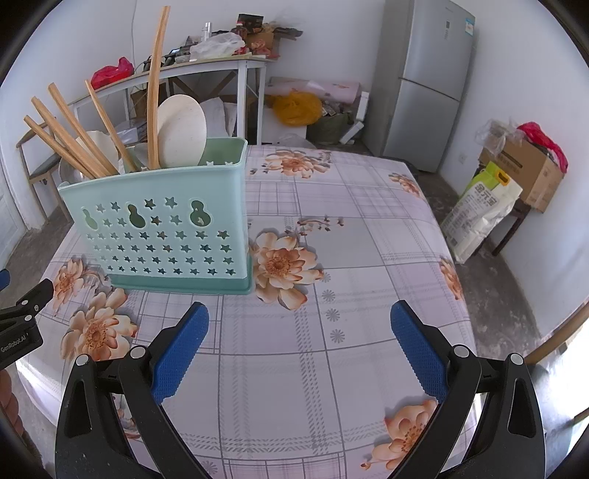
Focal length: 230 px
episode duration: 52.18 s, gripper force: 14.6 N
Question: Tell me the distance between the camera and the sack at (479, 217).
Answer: The camera is 87.4 cm from the sack at (479, 217).

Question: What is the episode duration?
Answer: The episode duration is 52.18 s.

Question: Between the grey fridge at (427, 77) and the floral tablecloth at (353, 236), which is further from where the shot was taken?
Answer: I think the grey fridge.

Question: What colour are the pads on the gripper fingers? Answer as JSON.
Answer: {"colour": "blue"}

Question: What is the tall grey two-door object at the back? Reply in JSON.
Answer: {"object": "fridge"}

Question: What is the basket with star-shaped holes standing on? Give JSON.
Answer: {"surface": "table with a floral cloth"}

